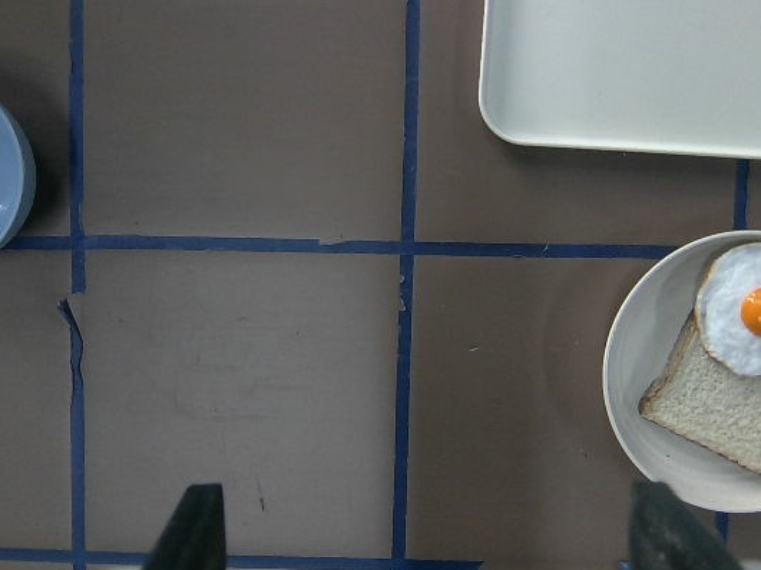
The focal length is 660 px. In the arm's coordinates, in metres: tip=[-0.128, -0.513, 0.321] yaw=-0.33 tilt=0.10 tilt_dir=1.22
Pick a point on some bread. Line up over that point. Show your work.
Bread: pixel (745, 417)
Where the gripper would land: (389, 332)
Error right in the picture: about 0.250 m
Error up in the picture: about -0.062 m
Picture right, in the arm's axes = (cos(yaw), sin(yaw)) = (cos(-0.33), sin(-0.33)) = (0.946, -0.324)
Picture up, in the arm's axes = (-sin(yaw), cos(yaw)) = (0.324, 0.946)
Move = error right * picture right + error up * picture up = 0.250 * (0.946, -0.324) + (-0.062) * (0.324, 0.946) = (0.216, -0.140) m
New position = tip + move = (-0.128, -0.513) + (0.216, -0.140) = (0.088, -0.653) m
Length of the move = sqrt(0.216^2 + (-0.140)^2) = 0.257 m
Lined up before the move (within 0.02 m)? 0.257 >= 0.02, so no
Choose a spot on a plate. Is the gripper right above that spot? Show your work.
Plate: pixel (704, 480)
Where the gripper would land: (389, 332)
Error right in the picture: about 0.223 m
Error up in the picture: about -0.110 m
Picture right, in the arm's axes = (cos(yaw), sin(yaw)) = (cos(-0.33), sin(-0.33)) = (0.946, -0.324)
Picture up, in the arm's axes = (-sin(yaw), cos(yaw)) = (0.324, 0.946)
Move = error right * picture right + error up * picture up = 0.223 * (0.946, -0.324) + (-0.110) * (0.324, 0.946) = (0.175, -0.176) m
New position = tip + move = (-0.128, -0.513) + (0.175, -0.176) = (0.047, -0.689) m
Length of the move = sqrt(0.175^2 + (-0.176)^2) = 0.248 m
Lined up (within 0.02 m)? 0.248 >= 0.02, so no
